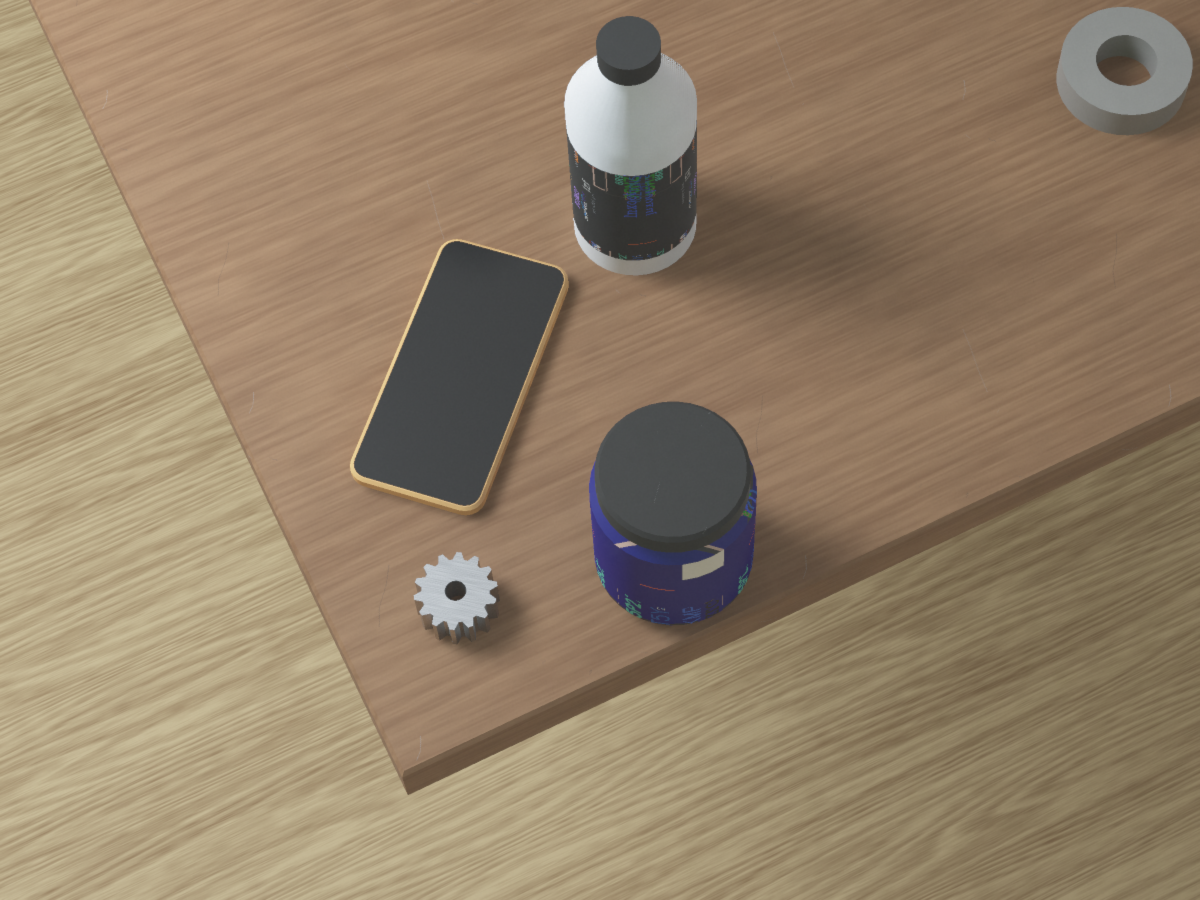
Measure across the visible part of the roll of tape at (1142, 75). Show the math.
True size: about 6.7 cm
Endpoints: (1061, 55), (1187, 86)
Size in the image = sqrt((1187 - 1061)^2 + (86 - 55)^2) = 130 px
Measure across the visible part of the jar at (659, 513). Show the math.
True size: about 7.4 cm
Endpoints: (591, 513), (755, 513)
Size in the image = 755 - 591 = 164 px
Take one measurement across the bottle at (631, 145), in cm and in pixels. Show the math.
True size: about 6.2 cm
Endpoints: (568, 145), (696, 145)
Size in the image = 696 - 568 = 128 px
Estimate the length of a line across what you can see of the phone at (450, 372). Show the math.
True size: about 7.0 cm
Endpoints: (396, 351), (524, 401)
Size in the image = sqrt((524 - 396)^2 + (401 - 351)^2) = 137 px
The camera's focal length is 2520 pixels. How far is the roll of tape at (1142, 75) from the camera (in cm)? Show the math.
Distance from the camera = focal length * true size / size in the image = 2520 * 6.7 / 130 = 129.9 cm
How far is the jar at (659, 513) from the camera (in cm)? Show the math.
Distance from the camera = focal length * true size / size in the image = 2520 * 7.4 / 164 = 113.7 cm
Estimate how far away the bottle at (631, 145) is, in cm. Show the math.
Distance from the camera = focal length * true size / size in the image = 2520 * 6.2 / 128 = 122.1 cm
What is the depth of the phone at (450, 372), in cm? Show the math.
Distance from the camera = focal length * true size / size in the image = 2520 * 7.0 / 137 = 128.8 cm
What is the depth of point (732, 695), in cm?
194.8
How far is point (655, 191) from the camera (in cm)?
122.1
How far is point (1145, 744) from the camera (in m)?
1.920
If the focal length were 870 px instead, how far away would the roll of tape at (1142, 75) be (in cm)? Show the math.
Distance from the camera = focal length * true size / size in the image = 870 * 6.7 / 130 = 44.8 cm
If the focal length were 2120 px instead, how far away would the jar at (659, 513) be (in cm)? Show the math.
Distance from the camera = focal length * true size / size in the image = 2120 * 7.4 / 164 = 95.7 cm
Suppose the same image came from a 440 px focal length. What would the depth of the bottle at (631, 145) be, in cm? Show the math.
Distance from the camera = focal length * true size / size in the image = 440 * 6.2 / 128 = 21.3 cm
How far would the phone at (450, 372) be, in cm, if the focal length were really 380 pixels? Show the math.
Distance from the camera = focal length * true size / size in the image = 380 * 7.0 / 137 = 19.4 cm
